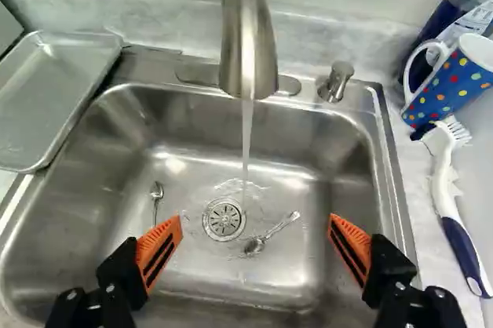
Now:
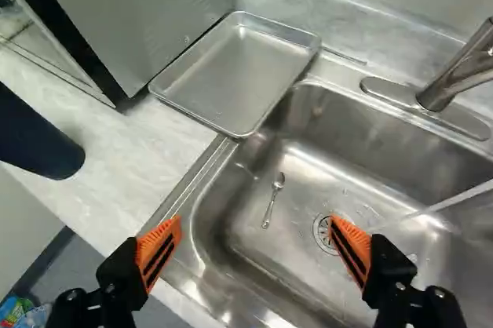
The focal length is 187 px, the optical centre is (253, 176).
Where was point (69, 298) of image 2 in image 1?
on the gripper
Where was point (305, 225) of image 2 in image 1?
[195, 223]
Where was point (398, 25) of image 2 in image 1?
[182, 6]
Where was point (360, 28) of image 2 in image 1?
[154, 18]
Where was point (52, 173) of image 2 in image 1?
out of view
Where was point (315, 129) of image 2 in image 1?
[167, 128]
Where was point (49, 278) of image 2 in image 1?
out of view
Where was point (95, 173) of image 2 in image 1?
out of view
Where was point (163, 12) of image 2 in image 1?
out of view
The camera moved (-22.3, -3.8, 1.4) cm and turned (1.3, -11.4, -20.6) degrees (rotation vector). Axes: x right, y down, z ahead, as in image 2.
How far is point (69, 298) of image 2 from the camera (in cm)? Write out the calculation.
Same point in image 1: it moves with the camera, so can't triangulate
Depth ≈ 9.6 cm
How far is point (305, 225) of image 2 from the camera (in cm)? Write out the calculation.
Same point in image 1: (195, 223)
Lens distortion: small
With the camera's turn undone = (195, 223) rotated by (-1.3, 11.4, 20.6) degrees = (220, 209)
Disparity in x = 220 - 305 = -85 px
Pixels from centre = 220 - 253 = -33 px
Depth = (focal length × move right - pixels from centre × move ahead) / disparity = (187 × (-22.3) - (-33) × 1.4) / (-85) = (-4170.1 - (-46.2)) / (-85) = -4123.9 / (-85) = 48.5 cm
